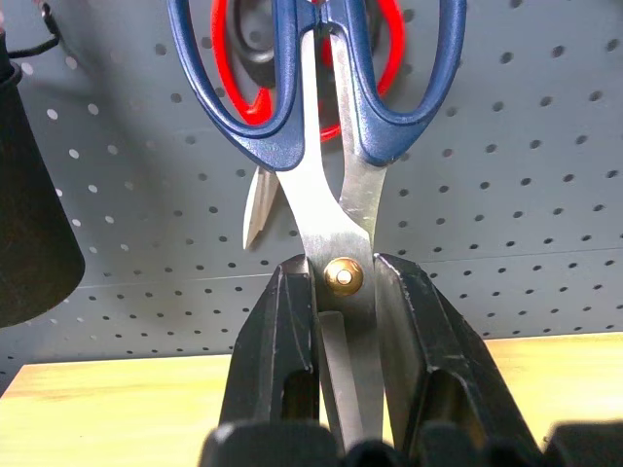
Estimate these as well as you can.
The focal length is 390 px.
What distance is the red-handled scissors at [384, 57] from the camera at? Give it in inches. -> 7.3 inches
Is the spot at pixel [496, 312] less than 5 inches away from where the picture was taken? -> No
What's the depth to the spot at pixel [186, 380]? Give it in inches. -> 13.1 inches
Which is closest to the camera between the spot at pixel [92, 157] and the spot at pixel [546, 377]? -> The spot at pixel [92, 157]
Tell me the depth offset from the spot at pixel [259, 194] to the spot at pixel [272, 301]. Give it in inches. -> -5.9 inches
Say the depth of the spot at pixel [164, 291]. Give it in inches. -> 12.0 inches
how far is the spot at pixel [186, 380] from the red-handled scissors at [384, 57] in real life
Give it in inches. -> 11.7 inches
